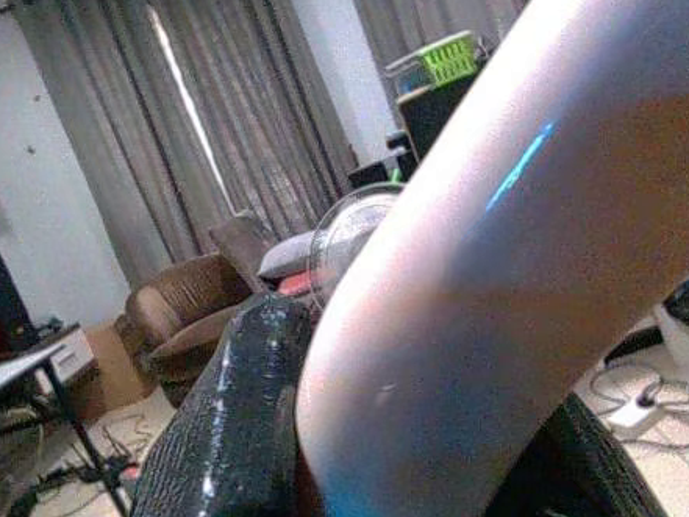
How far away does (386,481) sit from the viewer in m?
0.059

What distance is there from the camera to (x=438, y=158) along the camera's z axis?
0.062m

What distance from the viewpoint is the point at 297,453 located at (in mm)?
63

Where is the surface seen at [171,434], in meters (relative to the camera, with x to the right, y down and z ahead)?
(-0.018, 0.018, 0.065)

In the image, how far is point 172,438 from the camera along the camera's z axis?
6.4cm

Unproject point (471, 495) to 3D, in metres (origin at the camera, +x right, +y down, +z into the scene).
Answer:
(0.012, 0.022, 0.060)

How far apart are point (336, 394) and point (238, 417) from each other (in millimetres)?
10

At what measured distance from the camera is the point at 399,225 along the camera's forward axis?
6.1 centimetres

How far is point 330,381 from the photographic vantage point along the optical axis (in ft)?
0.199

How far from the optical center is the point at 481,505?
61mm

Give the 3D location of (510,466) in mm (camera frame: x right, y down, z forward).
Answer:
(15, 20, 60)

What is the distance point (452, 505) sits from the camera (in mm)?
60

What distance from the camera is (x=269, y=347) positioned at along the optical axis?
0.238ft

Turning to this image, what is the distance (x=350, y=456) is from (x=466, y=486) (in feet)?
0.036
